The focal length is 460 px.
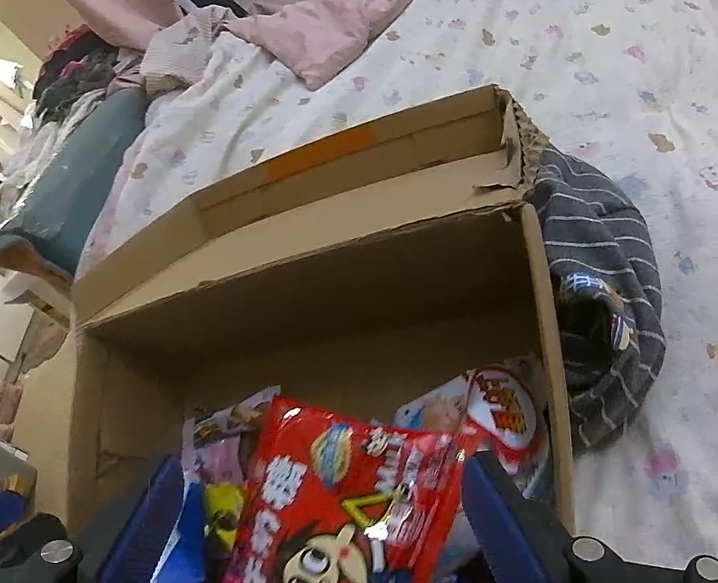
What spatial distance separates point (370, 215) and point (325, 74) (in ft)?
1.795

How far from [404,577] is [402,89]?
493mm

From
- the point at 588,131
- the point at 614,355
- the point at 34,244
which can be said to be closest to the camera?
the point at 614,355

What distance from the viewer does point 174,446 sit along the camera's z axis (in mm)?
317

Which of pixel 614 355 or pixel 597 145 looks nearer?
pixel 614 355

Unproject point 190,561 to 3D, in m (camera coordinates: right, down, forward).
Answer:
(-0.089, 0.144, 0.202)

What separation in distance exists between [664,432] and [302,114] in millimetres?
578

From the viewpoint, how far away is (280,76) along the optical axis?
0.697 meters

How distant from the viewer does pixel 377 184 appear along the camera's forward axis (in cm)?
34.6

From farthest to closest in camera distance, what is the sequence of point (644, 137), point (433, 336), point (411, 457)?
point (644, 137)
point (433, 336)
point (411, 457)

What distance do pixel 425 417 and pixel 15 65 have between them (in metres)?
3.397

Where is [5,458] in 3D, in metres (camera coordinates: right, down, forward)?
(-1.290, 0.582, 1.221)

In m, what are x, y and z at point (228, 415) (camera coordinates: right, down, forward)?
(-0.087, 0.082, 0.290)

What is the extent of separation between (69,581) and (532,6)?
66.5 centimetres

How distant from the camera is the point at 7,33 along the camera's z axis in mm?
2072

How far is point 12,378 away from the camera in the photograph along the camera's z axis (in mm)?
1962

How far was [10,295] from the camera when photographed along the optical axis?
0.797 meters

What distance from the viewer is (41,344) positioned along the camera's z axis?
2.054m

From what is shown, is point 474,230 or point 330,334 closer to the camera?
point 474,230

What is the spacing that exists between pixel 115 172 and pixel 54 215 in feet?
0.518

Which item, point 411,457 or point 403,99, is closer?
point 411,457

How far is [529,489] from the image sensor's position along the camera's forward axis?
15.0 cm

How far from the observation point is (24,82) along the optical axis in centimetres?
221.0
